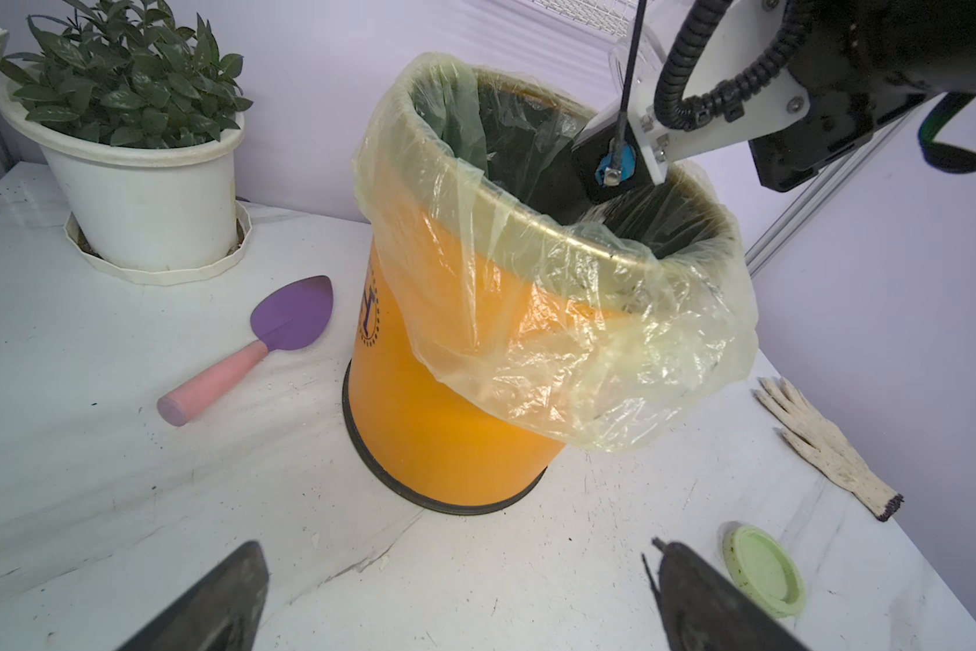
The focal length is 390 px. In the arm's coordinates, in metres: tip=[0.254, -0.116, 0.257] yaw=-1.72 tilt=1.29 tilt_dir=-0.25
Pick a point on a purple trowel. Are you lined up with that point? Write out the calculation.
Purple trowel: pixel (290, 313)
Spot straight below the gripper: below the picture
Gap right in the picture ≈ -0.128 m
Gap up in the picture ≈ 0.290 m
Picture right, in the arm's axes = (cos(yaw), sin(yaw)) = (cos(-1.72), sin(-1.72)) = (-0.149, -0.989)
Picture up, in the arm's axes = (-sin(yaw), cos(yaw)) = (0.989, -0.149)
Move = gap right * picture right + gap up * picture up = -0.128 * (-0.149, -0.989) + 0.290 * (0.989, -0.149) = (0.306, 0.083) m
Target = tip + move = (0.254, -0.116) + (0.306, 0.083) = (0.560, -0.033) m
Length of the move = sqrt(0.306^2 + 0.083^2) = 0.317 m
Lined up (within 0.02 m)? 0.317 >= 0.02, so no
